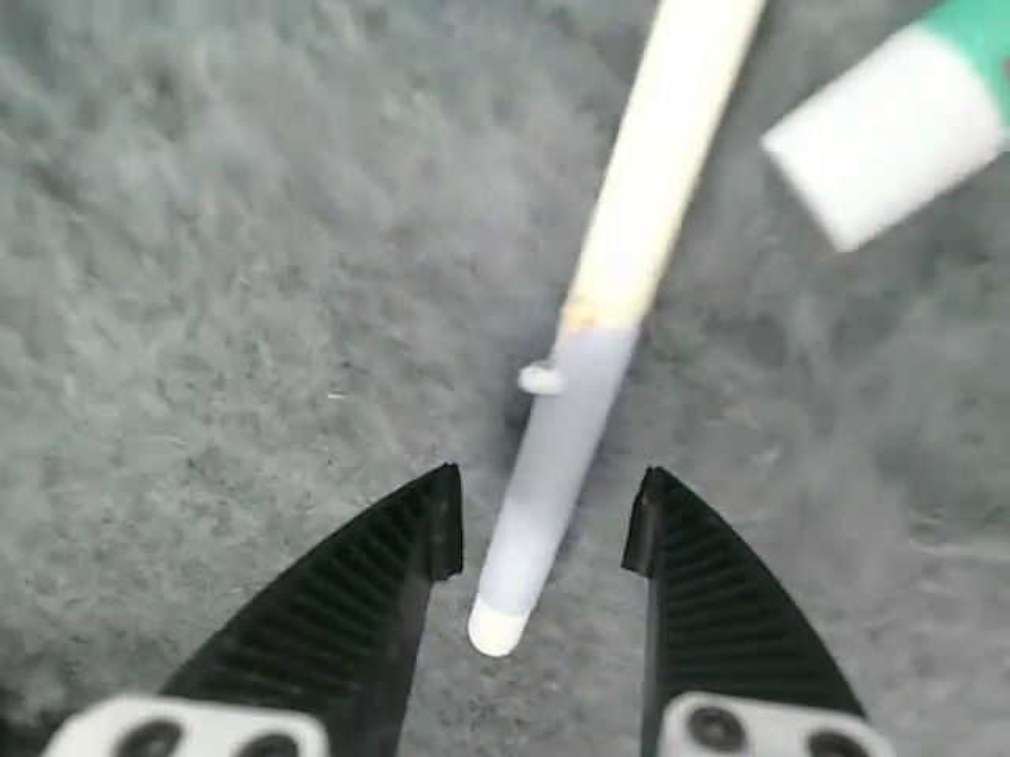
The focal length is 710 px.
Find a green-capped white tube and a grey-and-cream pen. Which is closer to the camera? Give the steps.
Green-capped white tube: at (884, 133), depth ~ 8.7 cm
Grey-and-cream pen: at (576, 396), depth ~ 11.5 cm
Depths: 8.7 < 11.5
Closer to the camera: green-capped white tube
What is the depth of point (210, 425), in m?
0.131
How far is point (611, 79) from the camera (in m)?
0.099
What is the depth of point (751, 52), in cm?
9.7
